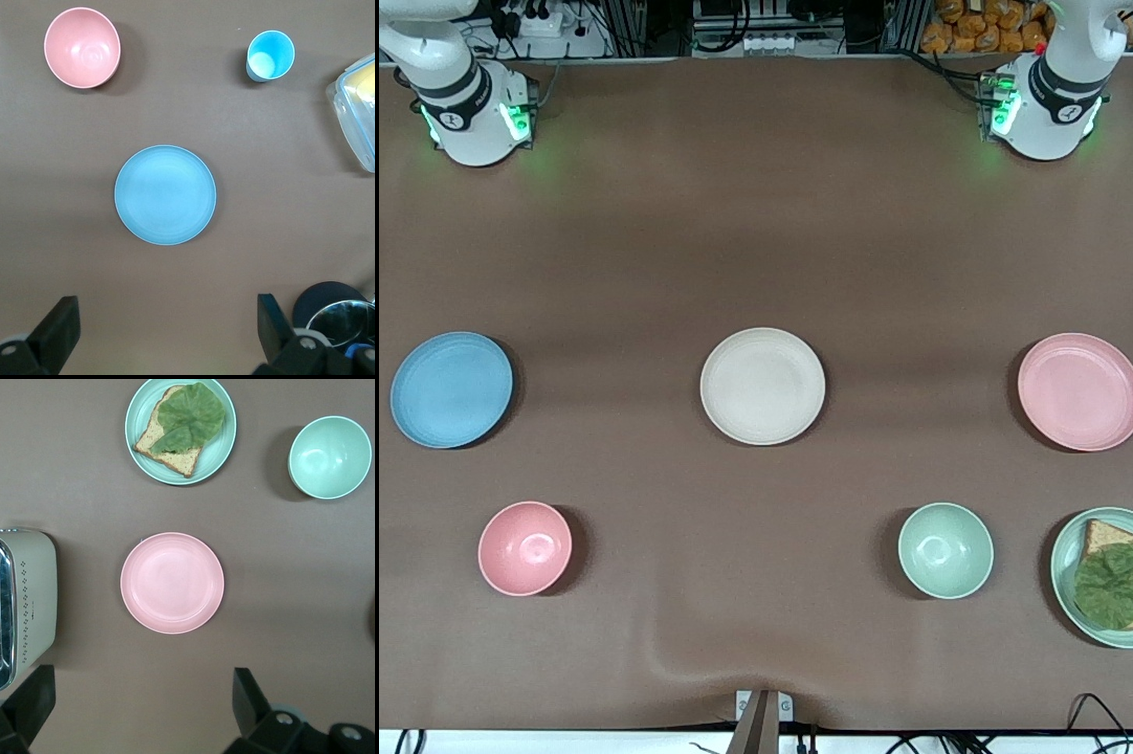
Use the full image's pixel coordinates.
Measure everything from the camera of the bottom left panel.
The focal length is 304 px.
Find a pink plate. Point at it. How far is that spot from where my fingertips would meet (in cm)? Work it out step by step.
Where the fingertips would meet: pixel (144, 684), depth: about 16.4 cm
Pink plate: pixel (173, 582), depth: about 60.4 cm
Ahead = object depth - fingertip depth = 60.4 - 16.4 = 44.0 cm
Right of the fingertips: about 3.0 cm
Down from the fingertips: about -3.7 cm
Total distance = sqrt(ahead^2 + right^2 + down^2) = sqrt(44.0^2 + 3.0^2 + (-3.7)^2) = 44.3 cm
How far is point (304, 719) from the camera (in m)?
0.629
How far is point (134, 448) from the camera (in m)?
0.549
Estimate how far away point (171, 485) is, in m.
0.576
